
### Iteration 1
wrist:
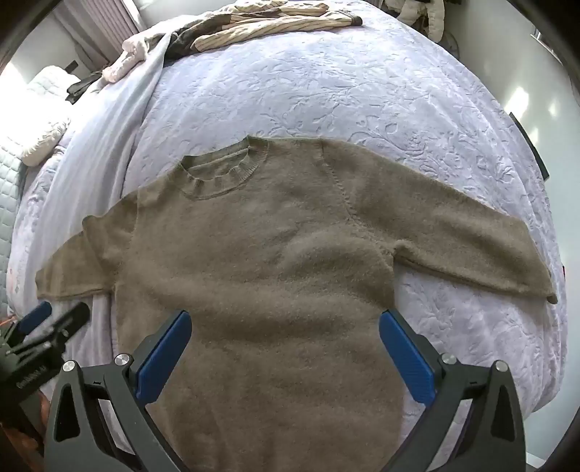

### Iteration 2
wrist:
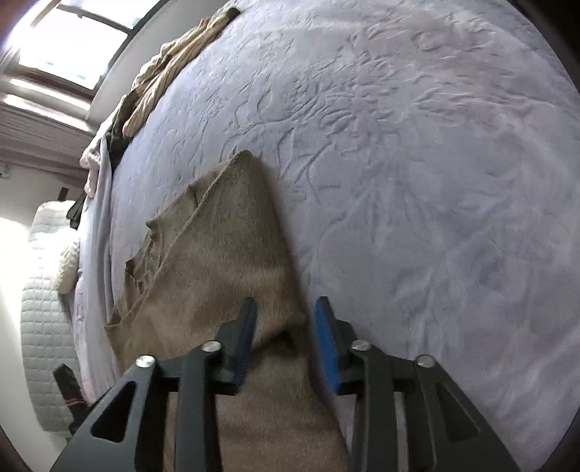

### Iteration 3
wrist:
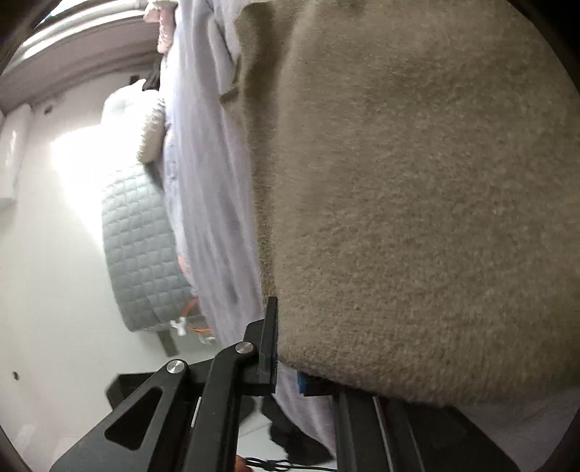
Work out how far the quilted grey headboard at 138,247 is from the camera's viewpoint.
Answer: 38.1 inches
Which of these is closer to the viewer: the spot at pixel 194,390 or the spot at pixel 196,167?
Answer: the spot at pixel 194,390
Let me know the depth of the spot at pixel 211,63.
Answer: 7.8 inches
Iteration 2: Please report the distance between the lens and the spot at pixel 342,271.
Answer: 4.8 inches
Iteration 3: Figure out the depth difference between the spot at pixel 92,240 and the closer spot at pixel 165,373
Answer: 35.3 inches
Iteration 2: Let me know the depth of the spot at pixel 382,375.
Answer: 2.4 inches
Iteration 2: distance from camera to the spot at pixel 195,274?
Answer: 7.3 inches
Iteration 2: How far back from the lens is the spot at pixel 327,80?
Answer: 5.7 inches
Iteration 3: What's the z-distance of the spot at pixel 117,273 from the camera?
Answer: 37.1 inches
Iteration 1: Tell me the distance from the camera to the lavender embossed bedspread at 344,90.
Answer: 12.7 inches
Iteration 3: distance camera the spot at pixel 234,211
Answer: 9.4 inches
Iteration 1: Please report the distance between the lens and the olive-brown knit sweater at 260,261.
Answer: 10.5 inches
